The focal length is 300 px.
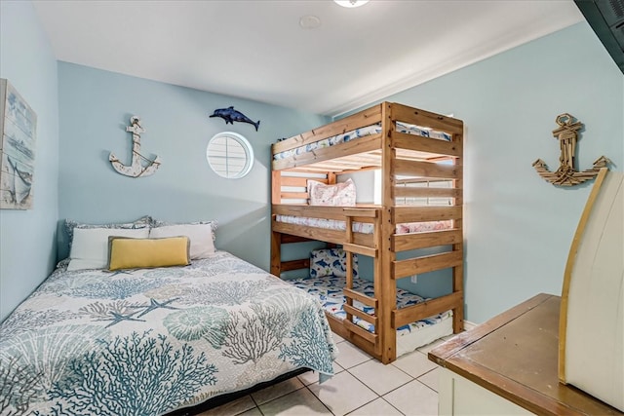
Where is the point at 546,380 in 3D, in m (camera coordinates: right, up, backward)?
(0.52, -0.38, -0.67)

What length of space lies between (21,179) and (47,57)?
121cm

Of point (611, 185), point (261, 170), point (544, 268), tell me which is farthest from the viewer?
point (261, 170)

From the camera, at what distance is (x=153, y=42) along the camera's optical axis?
232 cm

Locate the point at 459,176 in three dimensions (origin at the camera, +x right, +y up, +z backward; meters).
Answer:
(1.27, 0.27, -2.59)

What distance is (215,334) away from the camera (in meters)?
1.49

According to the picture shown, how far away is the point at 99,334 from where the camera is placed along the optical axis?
133 centimetres

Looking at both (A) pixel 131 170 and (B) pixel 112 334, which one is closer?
(B) pixel 112 334

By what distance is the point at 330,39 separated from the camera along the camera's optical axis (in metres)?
2.26

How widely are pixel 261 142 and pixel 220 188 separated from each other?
0.76 meters

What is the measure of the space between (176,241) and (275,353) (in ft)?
4.68

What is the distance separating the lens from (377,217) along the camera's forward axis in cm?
217

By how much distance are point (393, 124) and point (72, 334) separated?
7.09ft

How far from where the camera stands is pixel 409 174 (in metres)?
2.24

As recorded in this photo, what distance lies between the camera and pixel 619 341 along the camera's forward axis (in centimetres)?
54

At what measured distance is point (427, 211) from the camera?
237 cm

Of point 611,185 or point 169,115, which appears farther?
point 169,115

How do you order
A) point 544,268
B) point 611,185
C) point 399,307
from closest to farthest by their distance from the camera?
point 611,185 → point 544,268 → point 399,307

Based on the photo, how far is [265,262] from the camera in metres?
3.75

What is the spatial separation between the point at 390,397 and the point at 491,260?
140 centimetres

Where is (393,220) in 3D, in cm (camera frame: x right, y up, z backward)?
(59, -9, -217)

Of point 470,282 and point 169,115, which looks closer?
point 470,282

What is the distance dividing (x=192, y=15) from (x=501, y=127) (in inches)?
95.3
